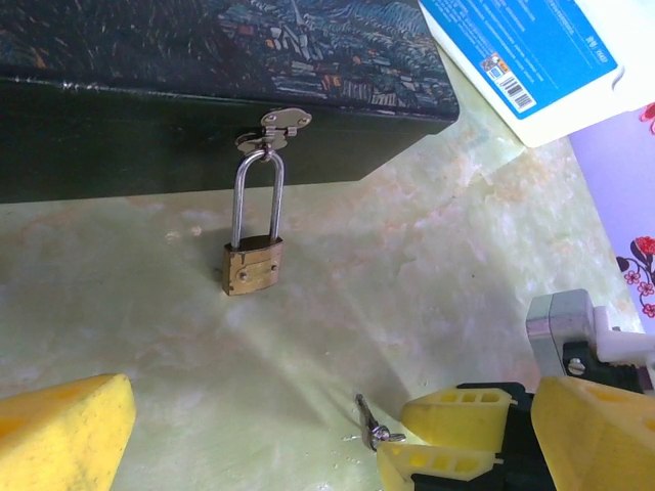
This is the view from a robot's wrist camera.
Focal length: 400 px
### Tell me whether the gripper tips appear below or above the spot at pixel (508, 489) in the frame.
above

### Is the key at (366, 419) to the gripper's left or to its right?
right

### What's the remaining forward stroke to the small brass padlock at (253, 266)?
9.7 centimeters

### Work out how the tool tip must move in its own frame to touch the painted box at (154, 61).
left: 5.6 centimeters, then up: 6.2 centimeters, then forward: 6.7 centimeters

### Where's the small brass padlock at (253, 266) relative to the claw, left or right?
left

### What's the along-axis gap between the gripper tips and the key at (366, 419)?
8.4 centimeters

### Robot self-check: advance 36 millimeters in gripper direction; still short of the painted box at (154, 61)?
yep

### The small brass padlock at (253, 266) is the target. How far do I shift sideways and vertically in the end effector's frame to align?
left: 3.9 centimeters, then down: 3.2 centimeters

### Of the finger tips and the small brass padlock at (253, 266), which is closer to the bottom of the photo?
the finger tips

